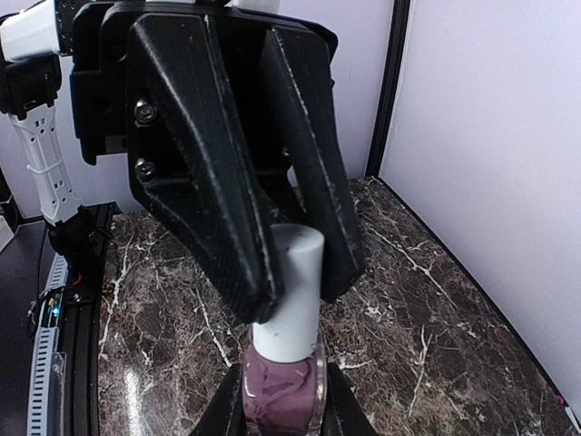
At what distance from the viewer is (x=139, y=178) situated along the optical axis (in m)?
0.09

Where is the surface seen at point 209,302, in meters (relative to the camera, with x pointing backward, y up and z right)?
(-0.504, -0.141, -0.123)

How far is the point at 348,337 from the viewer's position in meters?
0.46

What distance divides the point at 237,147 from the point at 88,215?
523 mm

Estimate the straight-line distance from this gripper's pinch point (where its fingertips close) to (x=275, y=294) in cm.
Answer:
5.2

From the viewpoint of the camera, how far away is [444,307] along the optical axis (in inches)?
19.94

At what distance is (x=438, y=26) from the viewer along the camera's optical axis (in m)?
0.55

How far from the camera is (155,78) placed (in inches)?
2.56

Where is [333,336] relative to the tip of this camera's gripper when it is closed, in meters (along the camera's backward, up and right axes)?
(-0.370, -0.134, 0.081)

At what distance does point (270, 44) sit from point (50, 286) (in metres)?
0.63

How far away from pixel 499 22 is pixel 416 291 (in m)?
0.54

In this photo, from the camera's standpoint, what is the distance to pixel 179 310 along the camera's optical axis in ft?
1.59

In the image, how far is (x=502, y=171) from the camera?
484mm

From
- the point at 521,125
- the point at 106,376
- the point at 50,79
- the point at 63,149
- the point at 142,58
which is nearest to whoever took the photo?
the point at 142,58

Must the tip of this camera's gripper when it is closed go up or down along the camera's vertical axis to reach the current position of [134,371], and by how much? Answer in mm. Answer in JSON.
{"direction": "down", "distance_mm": 175}

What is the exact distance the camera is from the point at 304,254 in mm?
61

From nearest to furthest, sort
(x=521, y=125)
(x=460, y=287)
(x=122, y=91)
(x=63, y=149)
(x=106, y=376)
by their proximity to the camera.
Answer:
(x=122, y=91), (x=106, y=376), (x=521, y=125), (x=460, y=287), (x=63, y=149)

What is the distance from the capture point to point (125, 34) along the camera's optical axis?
2.80 inches

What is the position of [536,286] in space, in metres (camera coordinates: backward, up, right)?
(-0.428, -0.124, 0.467)

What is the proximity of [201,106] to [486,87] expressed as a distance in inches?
24.85

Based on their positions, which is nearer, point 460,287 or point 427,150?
point 460,287

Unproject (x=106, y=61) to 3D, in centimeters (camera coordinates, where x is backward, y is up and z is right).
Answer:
(-7.5, 4.7, -5.3)

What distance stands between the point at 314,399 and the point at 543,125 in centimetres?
57.2

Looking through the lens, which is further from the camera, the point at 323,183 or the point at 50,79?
the point at 50,79

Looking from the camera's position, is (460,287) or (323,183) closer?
(323,183)

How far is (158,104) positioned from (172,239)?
0.58 m

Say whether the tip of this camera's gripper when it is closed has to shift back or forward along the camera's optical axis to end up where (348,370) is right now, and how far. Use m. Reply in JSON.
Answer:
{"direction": "forward", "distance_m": 0.323}
